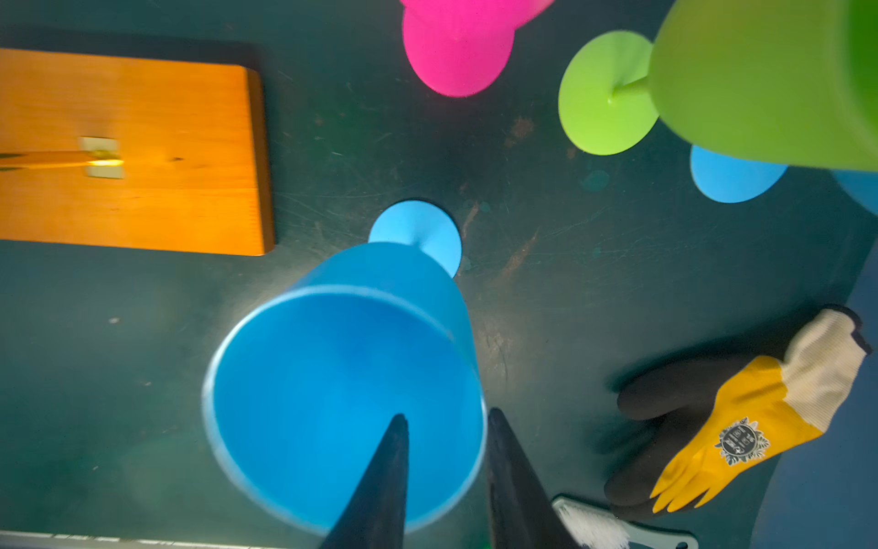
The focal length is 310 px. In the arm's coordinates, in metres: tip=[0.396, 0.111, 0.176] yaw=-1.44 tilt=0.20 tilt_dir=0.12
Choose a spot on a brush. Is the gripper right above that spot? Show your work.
Brush: pixel (593, 525)
Going straight down, the gripper lands at: (442, 270)
Offset right in the picture ~ 0.153 m
Offset up in the picture ~ -0.248 m
Picture right, in the arm's axes = (cos(yaw), sin(yaw)) = (cos(-1.44), sin(-1.44)) = (0.130, -0.991)
Picture up, in the arm's axes = (-sin(yaw), cos(yaw)) = (0.991, 0.130)
Move = offset right * picture right + offset up * picture up = 0.153 * (0.130, -0.991) + (-0.248) * (0.991, 0.130) = (-0.226, -0.184) m
Target = tip + move = (0.396, 0.111) + (-0.226, -0.184) = (0.170, -0.073) m
Distance to move = sqrt((-0.226)**2 + (-0.184)**2) = 0.291 m
Lined up (within 0.02 m)? 0.291 >= 0.02, so no
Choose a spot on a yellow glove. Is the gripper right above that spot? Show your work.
Yellow glove: pixel (741, 428)
Going straight down, the gripper lands at: (442, 270)
Offset right in the picture ~ 0.253 m
Offset up in the picture ~ -0.124 m
Picture right, in the arm's axes = (cos(yaw), sin(yaw)) = (cos(-1.44), sin(-1.44)) = (0.130, -0.991)
Picture up, in the arm's axes = (-sin(yaw), cos(yaw)) = (0.991, 0.130)
Move = offset right * picture right + offset up * picture up = 0.253 * (0.130, -0.991) + (-0.124) * (0.991, 0.130) = (-0.090, -0.267) m
Target = tip + move = (0.396, 0.111) + (-0.090, -0.267) = (0.306, -0.156) m
Distance to move = sqrt((-0.090)**2 + (-0.267)**2) = 0.282 m
Lined up (within 0.02 m)? 0.282 >= 0.02, so no
